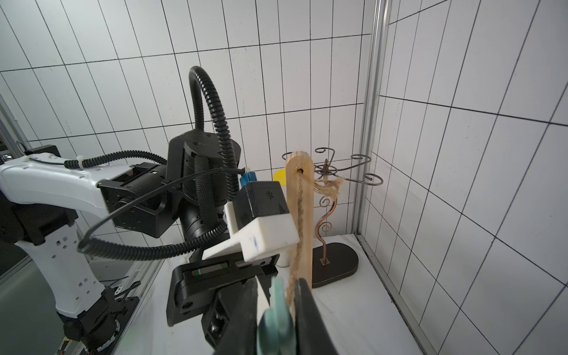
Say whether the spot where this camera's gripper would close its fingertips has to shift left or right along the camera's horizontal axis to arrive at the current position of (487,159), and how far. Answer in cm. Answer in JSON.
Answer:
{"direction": "right", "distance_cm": 32.0}

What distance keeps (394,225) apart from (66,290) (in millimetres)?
768

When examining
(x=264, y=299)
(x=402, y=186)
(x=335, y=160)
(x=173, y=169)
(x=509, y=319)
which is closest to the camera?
(x=264, y=299)

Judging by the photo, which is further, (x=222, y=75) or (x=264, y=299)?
(x=222, y=75)

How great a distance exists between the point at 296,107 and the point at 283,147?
12.1 cm

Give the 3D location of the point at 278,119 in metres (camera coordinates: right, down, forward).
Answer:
(0.006, -0.167, 0.607)

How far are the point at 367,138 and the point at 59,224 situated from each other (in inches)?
29.74

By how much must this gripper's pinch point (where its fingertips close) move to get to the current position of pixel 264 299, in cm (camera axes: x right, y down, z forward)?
(-1.1, 4.8, 7.7)

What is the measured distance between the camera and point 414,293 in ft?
1.612

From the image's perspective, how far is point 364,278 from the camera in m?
0.584

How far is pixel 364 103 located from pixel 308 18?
271mm

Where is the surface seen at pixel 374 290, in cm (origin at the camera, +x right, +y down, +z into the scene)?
(27.2, 29.1, 55.1)

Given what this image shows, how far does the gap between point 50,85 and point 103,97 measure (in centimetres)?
12.5

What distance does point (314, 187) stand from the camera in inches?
8.53

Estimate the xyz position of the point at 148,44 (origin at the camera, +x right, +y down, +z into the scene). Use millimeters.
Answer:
(-325, -315, 505)

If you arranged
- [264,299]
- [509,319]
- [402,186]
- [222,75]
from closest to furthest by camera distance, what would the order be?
[264,299], [509,319], [402,186], [222,75]

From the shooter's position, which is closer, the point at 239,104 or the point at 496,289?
the point at 496,289

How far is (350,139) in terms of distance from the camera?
0.653 metres

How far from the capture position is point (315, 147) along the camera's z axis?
653 mm

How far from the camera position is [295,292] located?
0.255 feet

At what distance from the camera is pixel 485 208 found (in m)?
0.310

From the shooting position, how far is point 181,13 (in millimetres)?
486

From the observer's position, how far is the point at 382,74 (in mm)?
556

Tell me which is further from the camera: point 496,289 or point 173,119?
point 173,119

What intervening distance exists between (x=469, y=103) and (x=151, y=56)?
692mm

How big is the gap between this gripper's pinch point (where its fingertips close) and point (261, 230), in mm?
36

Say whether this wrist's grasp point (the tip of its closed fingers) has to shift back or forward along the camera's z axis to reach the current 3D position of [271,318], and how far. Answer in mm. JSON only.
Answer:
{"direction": "back", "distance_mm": 26}
